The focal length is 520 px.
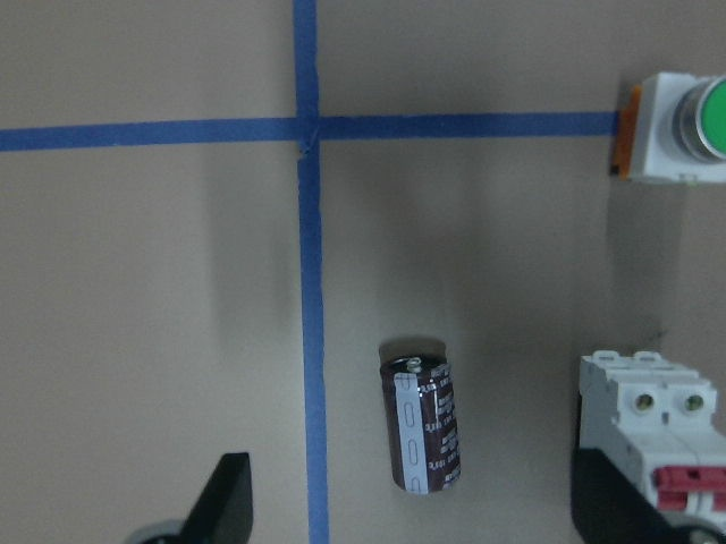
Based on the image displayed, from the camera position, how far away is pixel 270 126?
0.762 feet

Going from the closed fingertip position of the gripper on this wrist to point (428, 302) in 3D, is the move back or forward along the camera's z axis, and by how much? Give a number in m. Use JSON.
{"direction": "forward", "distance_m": 0.080}

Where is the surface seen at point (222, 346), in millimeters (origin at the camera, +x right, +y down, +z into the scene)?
(-69, 36, 249)

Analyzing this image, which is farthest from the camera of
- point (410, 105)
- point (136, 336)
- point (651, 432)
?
point (136, 336)

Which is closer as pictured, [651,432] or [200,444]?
[651,432]

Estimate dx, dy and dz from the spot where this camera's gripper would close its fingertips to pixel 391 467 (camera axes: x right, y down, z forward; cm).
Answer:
(-0.1, 3.0, 7.5)

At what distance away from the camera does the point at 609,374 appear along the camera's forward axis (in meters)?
0.204

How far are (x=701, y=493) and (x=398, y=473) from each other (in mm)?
114

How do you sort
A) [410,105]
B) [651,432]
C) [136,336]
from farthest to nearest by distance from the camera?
[136,336] > [410,105] > [651,432]

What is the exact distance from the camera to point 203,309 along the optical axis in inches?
9.74

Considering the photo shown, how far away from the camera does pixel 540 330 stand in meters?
0.239

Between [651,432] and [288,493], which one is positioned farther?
[288,493]

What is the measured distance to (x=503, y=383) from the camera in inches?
9.57

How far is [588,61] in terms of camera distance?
0.222 meters

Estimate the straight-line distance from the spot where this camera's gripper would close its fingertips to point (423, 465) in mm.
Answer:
69

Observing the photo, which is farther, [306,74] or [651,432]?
[306,74]

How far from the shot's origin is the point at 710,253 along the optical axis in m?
0.229

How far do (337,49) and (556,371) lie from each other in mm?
174

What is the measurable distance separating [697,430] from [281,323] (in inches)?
6.79

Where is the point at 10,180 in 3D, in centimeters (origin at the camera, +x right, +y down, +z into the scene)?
(-16.7, -4.2, 24.5)

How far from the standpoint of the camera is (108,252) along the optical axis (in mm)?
246

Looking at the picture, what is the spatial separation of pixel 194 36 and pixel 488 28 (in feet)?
0.419

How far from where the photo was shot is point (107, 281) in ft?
0.815

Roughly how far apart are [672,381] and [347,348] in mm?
133

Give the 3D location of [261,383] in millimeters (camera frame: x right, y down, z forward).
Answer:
(-51, 54, 251)

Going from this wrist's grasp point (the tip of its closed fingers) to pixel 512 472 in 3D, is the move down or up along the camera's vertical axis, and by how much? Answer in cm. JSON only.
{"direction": "down", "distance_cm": 3.7}

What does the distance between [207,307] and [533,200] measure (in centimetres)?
15.7
